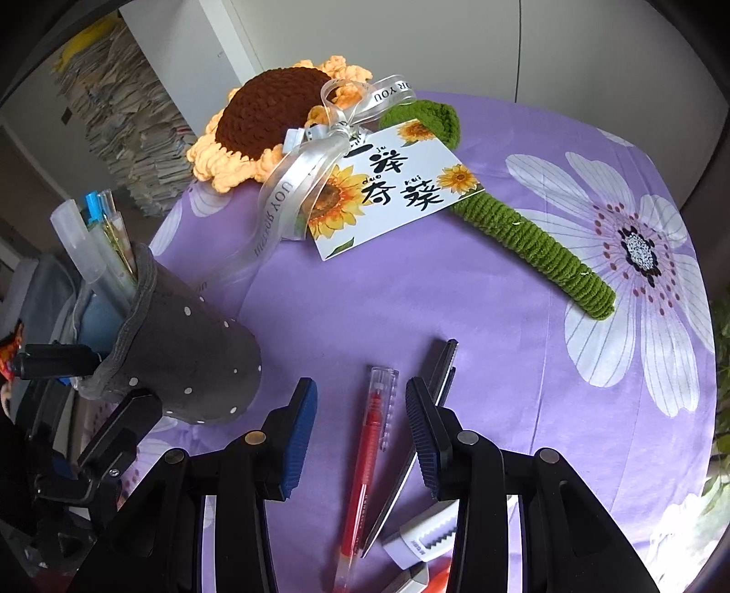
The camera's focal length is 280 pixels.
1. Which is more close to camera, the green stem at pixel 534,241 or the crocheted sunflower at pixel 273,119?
The green stem.
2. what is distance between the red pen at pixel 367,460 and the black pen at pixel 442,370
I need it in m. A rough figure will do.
0.06 metres.
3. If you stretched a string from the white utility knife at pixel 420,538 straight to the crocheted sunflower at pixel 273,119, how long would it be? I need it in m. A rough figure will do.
0.30 metres.
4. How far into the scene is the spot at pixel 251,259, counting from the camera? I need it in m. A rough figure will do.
0.20 metres.
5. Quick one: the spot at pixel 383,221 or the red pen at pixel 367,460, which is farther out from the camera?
The spot at pixel 383,221.
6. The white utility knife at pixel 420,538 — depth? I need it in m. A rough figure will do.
0.10 metres.
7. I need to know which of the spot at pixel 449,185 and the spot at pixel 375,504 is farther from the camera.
The spot at pixel 449,185.
